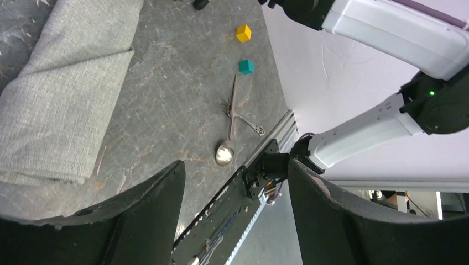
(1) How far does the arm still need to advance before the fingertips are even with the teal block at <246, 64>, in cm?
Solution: about 38.7 cm
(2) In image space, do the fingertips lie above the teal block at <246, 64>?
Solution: no
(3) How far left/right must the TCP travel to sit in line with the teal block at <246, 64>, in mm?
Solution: right by 24 mm
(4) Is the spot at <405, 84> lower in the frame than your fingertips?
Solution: no
